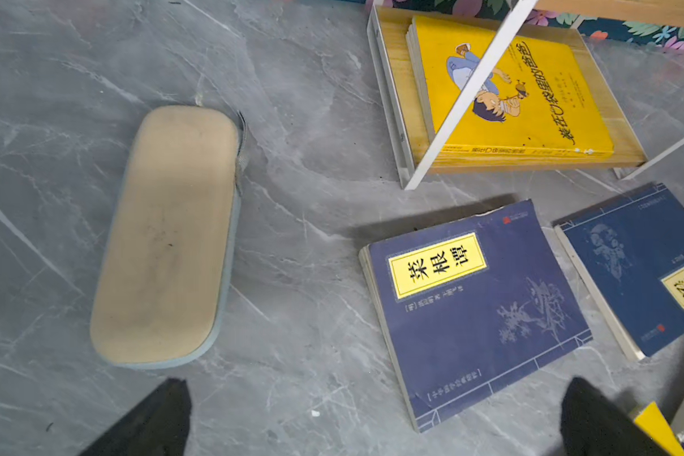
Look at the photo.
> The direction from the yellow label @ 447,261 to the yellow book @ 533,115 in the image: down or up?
up
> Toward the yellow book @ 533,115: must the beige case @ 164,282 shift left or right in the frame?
right
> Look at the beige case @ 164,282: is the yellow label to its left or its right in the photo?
right
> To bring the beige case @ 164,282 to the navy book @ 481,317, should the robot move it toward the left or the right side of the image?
right
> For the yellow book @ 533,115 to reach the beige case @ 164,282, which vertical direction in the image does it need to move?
down
